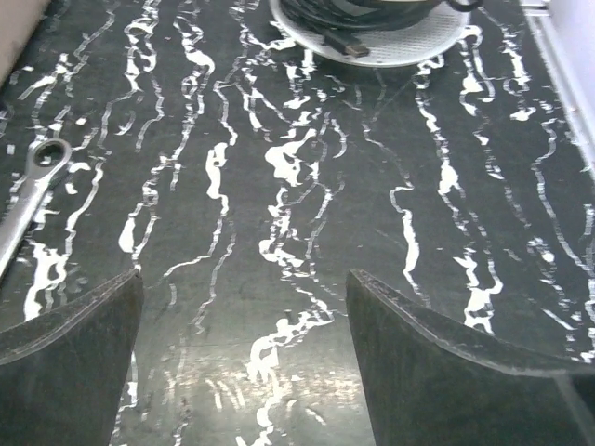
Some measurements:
<question>How far in front of the end effector tip, along its axis, is the wrench at pixel (46, 169)? I need it in centimetres.</question>
<answer>15.0</answer>
<question>Lateral offset, tool tip to the wrench at pixel (46, 169)? I need it in centimetres. Count left as positive.</question>
<answer>14.9</answer>
